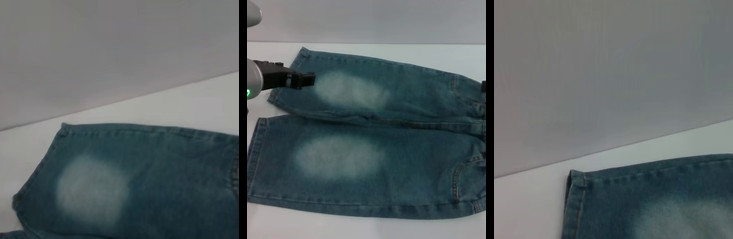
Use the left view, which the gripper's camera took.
- Camera distance of the white table at pixel (204,99), in cm? Reply in plain English.
- Looks like 42.3 centimetres.
- Say whether the shorts at pixel (154,184) is located less than 70 centimetres from the camera that shot this. True or false?
- true
- What distance separates the spot at (206,40) from the camera, in cm? Reply in plain English.
- Maybe 37.8 centimetres.
